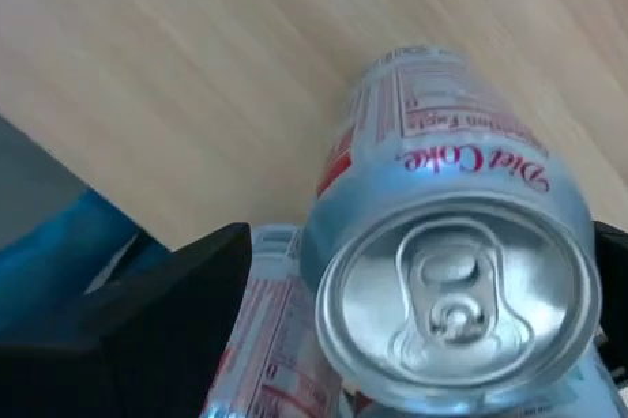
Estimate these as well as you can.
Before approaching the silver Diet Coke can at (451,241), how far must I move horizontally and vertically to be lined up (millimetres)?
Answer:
Right by 3 millimetres; up by 14 millimetres.
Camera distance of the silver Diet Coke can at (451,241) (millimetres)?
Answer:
84 millimetres.
